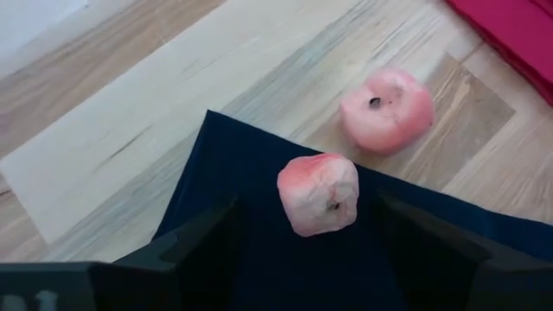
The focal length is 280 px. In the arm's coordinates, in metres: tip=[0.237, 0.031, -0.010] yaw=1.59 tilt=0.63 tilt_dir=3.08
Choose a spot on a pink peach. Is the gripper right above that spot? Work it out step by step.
Pink peach: pixel (319, 194)
Where the gripper would land: (305, 207)
Offset right in the image ≈ 0.001 m
Offset up in the image ≈ 0.002 m
Image right, in the arm's axes = (cos(yaw), sin(yaw)) = (cos(1.59), sin(1.59)) = (-0.019, 1.000)
Image up, in the arm's axes = (-sin(yaw), cos(yaw)) = (-1.000, -0.019)
Move = offset right × image right + offset up × image up = 0.001 × (-0.019, 1.000) + 0.002 × (-1.000, -0.019) = (-0.002, 0.001) m
New position = tip + move = (0.237, 0.031) + (-0.002, 0.001) = (0.235, 0.032) m
Distance to move = √((-0.002)² + 0.001²) = 0.002 m
Lined up (within 0.02 m)? 0.002 < 0.02, so yes
